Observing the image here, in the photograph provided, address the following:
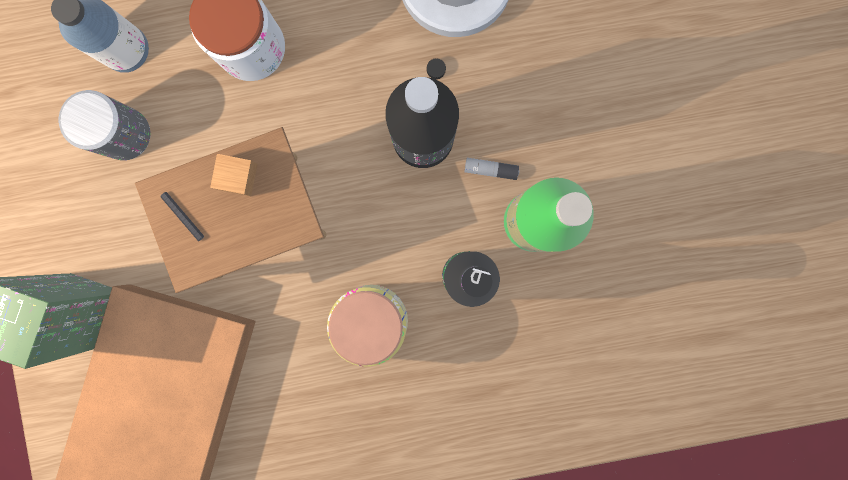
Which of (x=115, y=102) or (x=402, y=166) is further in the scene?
(x=402, y=166)

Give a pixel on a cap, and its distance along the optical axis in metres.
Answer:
[436,68], 1.077 metres

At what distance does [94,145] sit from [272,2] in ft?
0.940

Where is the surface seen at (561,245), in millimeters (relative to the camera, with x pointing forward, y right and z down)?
(887, 139, 6)

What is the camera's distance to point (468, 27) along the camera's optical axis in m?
1.058

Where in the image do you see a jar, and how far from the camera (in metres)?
(238, 36), 0.950 metres

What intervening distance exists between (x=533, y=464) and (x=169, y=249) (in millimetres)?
506

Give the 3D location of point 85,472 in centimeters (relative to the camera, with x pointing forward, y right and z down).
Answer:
(102.3, -39.3, 27.0)

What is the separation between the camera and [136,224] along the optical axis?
109.0 centimetres

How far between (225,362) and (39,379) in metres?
0.254

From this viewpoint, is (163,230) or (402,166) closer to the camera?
(163,230)

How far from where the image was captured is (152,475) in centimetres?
102.2

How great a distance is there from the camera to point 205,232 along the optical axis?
94.3cm

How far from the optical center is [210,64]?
1092mm

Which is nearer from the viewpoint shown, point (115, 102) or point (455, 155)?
point (115, 102)

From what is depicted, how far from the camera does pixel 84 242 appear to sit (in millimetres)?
1089

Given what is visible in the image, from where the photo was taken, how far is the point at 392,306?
38.38 inches

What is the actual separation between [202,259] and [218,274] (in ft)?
0.077

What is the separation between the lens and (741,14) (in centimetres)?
109.1
